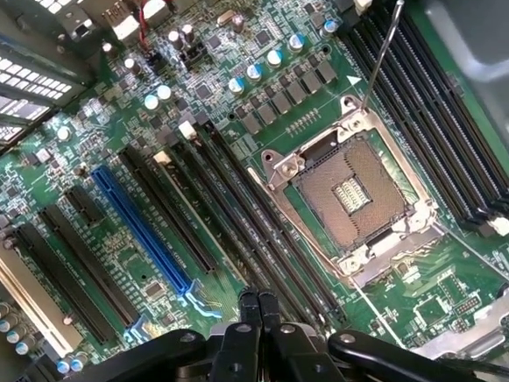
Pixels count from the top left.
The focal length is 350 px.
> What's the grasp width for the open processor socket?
7.6 cm
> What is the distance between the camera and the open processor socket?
20.7 cm
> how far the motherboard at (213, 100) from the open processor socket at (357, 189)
10.1 cm
